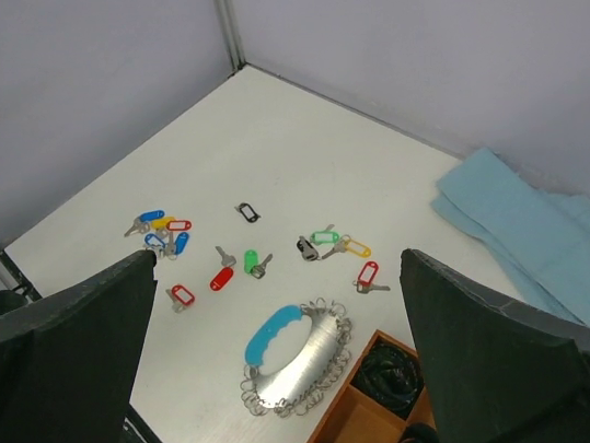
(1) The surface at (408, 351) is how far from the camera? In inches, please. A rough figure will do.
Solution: 23 in
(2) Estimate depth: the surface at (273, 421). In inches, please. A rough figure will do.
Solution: 23 in
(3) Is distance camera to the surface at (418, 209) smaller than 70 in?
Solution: yes
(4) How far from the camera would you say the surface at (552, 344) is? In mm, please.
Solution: 71 mm
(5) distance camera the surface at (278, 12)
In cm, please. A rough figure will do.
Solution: 91 cm
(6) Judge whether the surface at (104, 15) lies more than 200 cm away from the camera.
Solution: no
